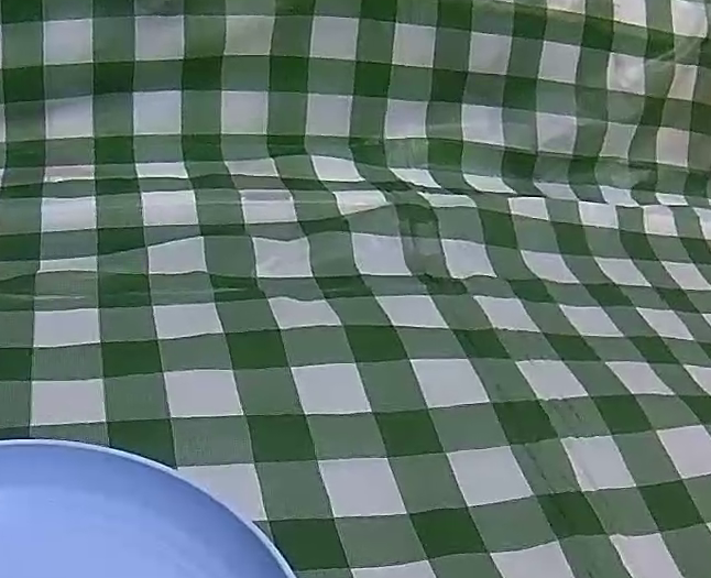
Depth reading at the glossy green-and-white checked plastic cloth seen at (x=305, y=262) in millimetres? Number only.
476

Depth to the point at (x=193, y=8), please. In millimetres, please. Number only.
537

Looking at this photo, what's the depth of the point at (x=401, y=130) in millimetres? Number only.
619

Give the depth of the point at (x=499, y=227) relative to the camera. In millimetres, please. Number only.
541

